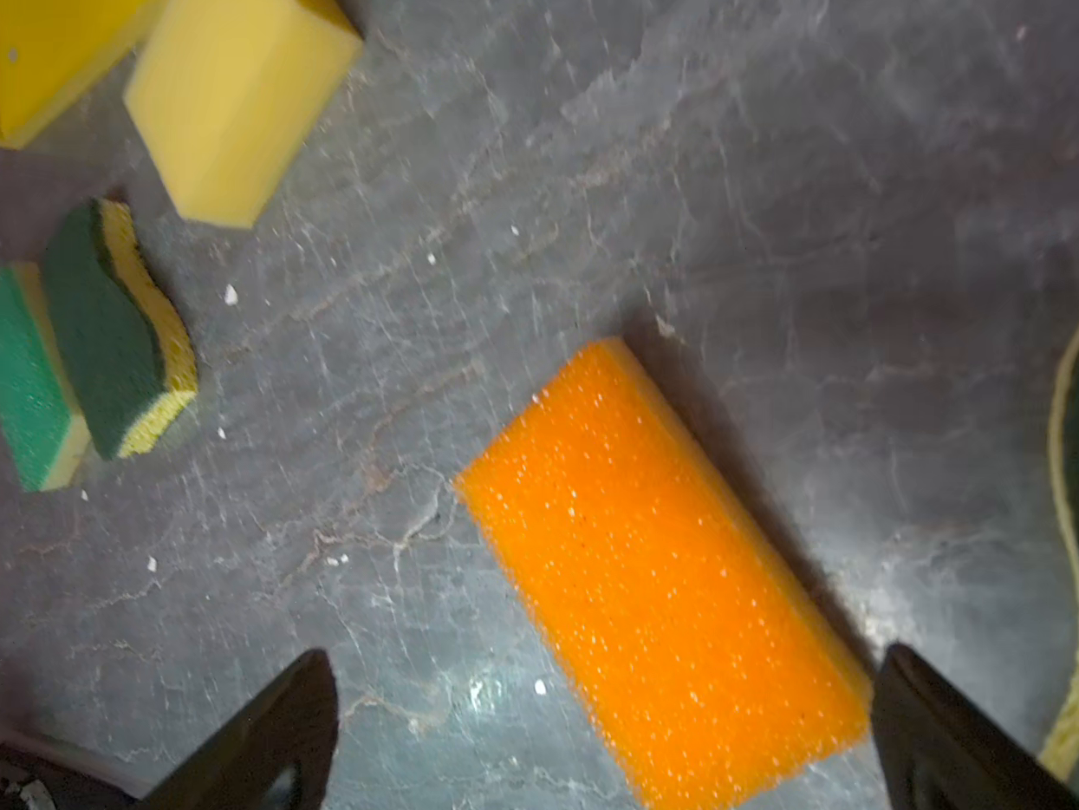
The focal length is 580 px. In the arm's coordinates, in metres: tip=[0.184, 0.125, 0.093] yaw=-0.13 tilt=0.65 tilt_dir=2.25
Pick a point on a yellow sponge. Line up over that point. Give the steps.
Yellow sponge: pixel (252, 48)
Spot straight below the gripper: (719, 563)
Gap right in the picture ~ -0.170 m
Gap up in the picture ~ 0.151 m
Picture right, in the arm's axes = (cos(yaw), sin(yaw)) = (cos(-0.13), sin(-0.13)) = (0.992, -0.130)
Picture up, in the arm's axes = (-sin(yaw), cos(yaw)) = (0.130, 0.992)
Move = gap right * picture right + gap up * picture up = -0.170 * (0.992, -0.130) + 0.151 * (0.130, 0.992) = (-0.149, 0.172) m
Target = tip + move = (0.184, 0.125) + (-0.149, 0.172) = (0.035, 0.297) m
Length of the move = sqrt((-0.149)**2 + 0.172**2) = 0.228 m
Lined up before moving (within 0.02 m)? 0.228 >= 0.02, so no
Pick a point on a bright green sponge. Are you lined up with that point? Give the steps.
Bright green sponge: pixel (15, 351)
Spot straight below the gripper: (719, 563)
Gap right in the picture ~ -0.420 m
Gap up in the picture ~ 0.045 m
Picture right, in the arm's axes = (cos(yaw), sin(yaw)) = (cos(-0.13), sin(-0.13)) = (0.992, -0.130)
Picture up, in the arm's axes = (-sin(yaw), cos(yaw)) = (0.130, 0.992)
Move = gap right * picture right + gap up * picture up = -0.420 * (0.992, -0.130) + 0.045 * (0.130, 0.992) = (-0.411, 0.099) m
Target = tip + move = (0.184, 0.125) + (-0.411, 0.099) = (-0.227, 0.224) m
Length of the move = sqrt((-0.411)**2 + 0.099**2) = 0.423 m
Lined up (within 0.02 m)? 0.423 >= 0.02, so no
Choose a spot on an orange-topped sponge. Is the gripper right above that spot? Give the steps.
Orange-topped sponge: pixel (708, 665)
Spot straight below the gripper: (719, 563)
Gap right in the picture ~ -0.003 m
Gap up in the picture ~ -0.026 m
Picture right, in the arm's axes = (cos(yaw), sin(yaw)) = (cos(-0.13), sin(-0.13)) = (0.992, -0.130)
Picture up, in the arm's axes = (-sin(yaw), cos(yaw)) = (0.130, 0.992)
Move = gap right * picture right + gap up * picture up = -0.003 * (0.992, -0.130) + (-0.026) * (0.130, 0.992) = (-0.006, -0.025) m
Target = tip + move = (0.184, 0.125) + (-0.006, -0.025) = (0.178, 0.100) m
Length of the move = sqrt((-0.006)**2 + (-0.025)**2) = 0.026 m
Lined up (within 0.02 m)? 0.026 >= 0.02, so no
